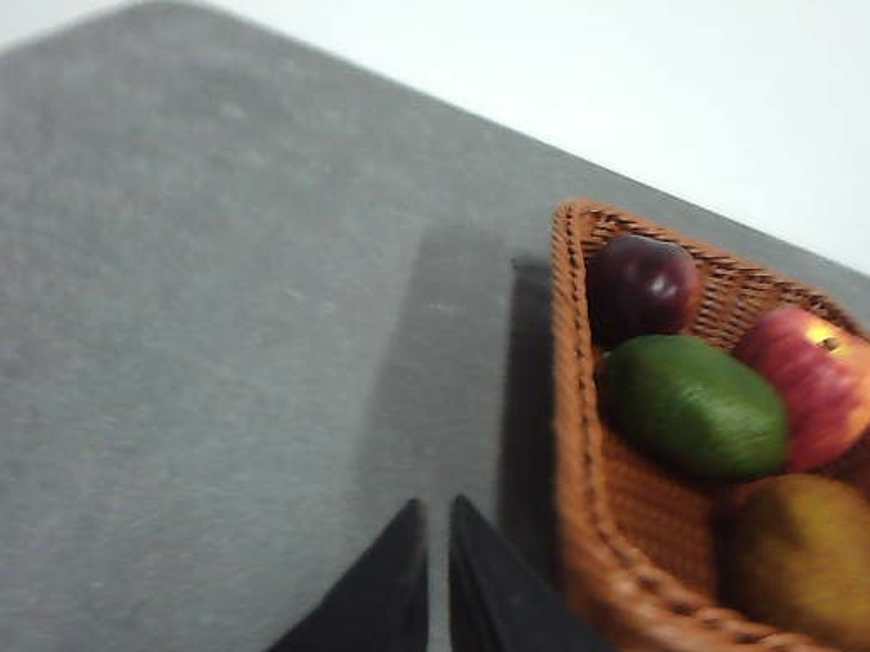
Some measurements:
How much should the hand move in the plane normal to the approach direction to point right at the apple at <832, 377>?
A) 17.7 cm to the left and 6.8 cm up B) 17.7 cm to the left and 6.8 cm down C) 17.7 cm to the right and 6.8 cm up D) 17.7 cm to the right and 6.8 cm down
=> D) 17.7 cm to the right and 6.8 cm down
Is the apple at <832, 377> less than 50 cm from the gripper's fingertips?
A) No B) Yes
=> B) Yes
